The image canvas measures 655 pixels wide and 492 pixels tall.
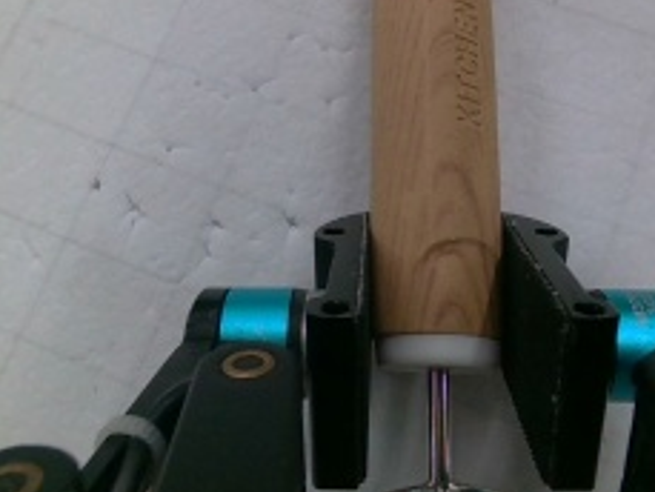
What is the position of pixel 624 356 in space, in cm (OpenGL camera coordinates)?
(3.5, -1.3, -7.0)

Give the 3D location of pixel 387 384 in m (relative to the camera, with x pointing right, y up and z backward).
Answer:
(0.010, -0.022, -0.098)

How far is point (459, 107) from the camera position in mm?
87

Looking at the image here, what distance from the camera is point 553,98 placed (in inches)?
4.60

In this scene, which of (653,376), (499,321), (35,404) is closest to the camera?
(653,376)

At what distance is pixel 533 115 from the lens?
117 mm

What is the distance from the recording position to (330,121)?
0.397 ft

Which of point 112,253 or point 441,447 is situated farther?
point 112,253

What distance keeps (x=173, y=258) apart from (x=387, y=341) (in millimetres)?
52

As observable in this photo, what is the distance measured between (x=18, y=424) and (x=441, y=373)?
0.079 metres

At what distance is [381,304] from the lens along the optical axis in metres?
0.086

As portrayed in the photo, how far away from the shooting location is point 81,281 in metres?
0.120

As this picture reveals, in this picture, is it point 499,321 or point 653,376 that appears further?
point 499,321

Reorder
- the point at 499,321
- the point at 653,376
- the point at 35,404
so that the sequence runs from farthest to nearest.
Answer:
the point at 35,404, the point at 499,321, the point at 653,376

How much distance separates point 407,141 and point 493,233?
1.8 centimetres

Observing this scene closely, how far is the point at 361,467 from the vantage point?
0.254ft

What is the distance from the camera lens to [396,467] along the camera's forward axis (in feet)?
0.318

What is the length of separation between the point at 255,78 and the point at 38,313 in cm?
6.1

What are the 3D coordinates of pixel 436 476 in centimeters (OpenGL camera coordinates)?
(1.5, -3.1, -8.4)

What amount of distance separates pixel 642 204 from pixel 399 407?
59mm

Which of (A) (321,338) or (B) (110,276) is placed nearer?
(A) (321,338)

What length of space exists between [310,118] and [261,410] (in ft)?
0.239

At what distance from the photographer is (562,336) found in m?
0.068
